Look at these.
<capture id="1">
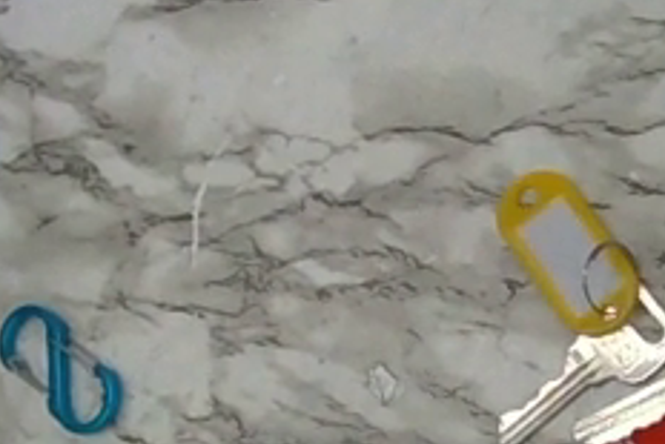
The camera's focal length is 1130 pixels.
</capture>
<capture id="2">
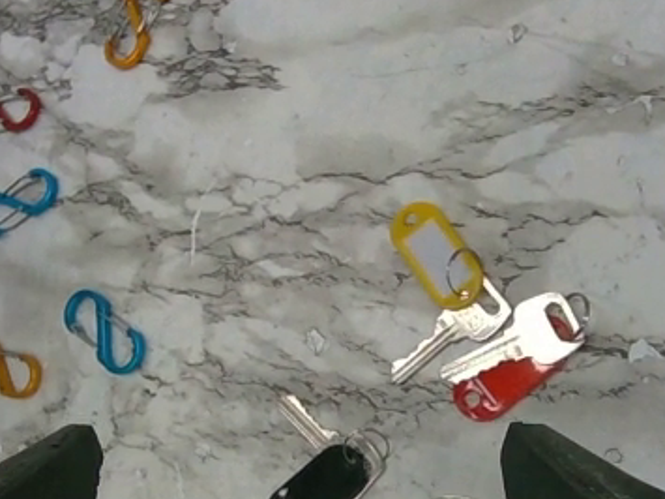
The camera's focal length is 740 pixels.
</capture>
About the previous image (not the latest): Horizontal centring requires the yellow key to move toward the left.
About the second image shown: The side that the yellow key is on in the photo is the right.
